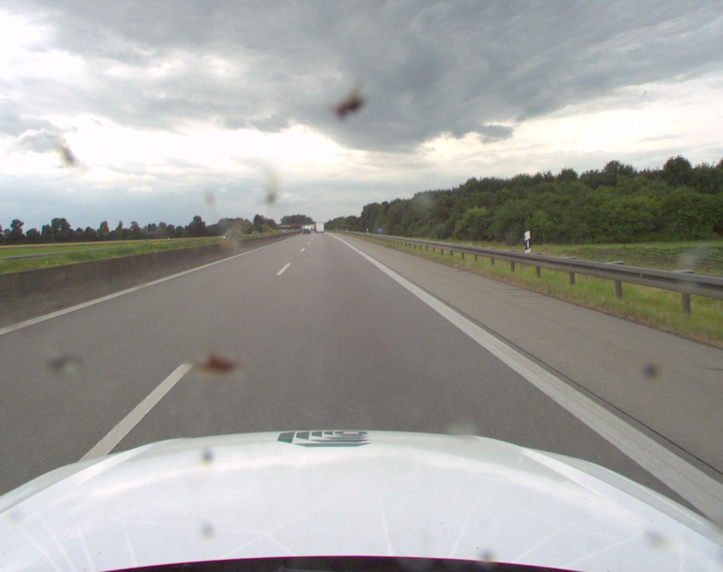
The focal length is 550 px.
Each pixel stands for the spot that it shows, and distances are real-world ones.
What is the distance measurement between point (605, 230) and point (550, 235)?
19.5 ft

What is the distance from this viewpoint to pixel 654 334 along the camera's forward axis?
787 cm

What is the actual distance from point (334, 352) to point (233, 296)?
6.34m

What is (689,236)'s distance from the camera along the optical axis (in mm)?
65113

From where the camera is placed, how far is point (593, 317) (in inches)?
366

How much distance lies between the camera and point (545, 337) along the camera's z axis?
7.73m

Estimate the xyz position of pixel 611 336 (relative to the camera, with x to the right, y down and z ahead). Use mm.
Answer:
(3248, 619, 7689)

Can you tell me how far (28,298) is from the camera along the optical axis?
10.1m

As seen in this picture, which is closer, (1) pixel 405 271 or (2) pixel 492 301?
(2) pixel 492 301

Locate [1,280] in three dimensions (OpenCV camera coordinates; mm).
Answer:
(-6436, -81, 9303)

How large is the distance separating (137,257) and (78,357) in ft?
33.5

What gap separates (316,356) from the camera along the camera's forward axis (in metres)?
6.69

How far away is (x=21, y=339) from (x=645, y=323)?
9.24 meters

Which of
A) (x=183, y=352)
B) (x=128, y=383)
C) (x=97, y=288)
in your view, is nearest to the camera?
(x=128, y=383)

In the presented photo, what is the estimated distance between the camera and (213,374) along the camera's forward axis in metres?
5.90

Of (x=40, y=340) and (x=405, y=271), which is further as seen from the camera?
(x=405, y=271)

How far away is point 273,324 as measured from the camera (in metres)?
8.83

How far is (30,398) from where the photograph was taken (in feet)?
16.5

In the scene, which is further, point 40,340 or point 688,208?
point 688,208

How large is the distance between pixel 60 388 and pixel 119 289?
9563mm

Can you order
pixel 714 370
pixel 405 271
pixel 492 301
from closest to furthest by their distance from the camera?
pixel 714 370
pixel 492 301
pixel 405 271

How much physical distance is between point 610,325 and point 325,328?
166 inches

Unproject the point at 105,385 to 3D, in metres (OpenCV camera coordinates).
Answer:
(-2.60, 0.98, 5.46)
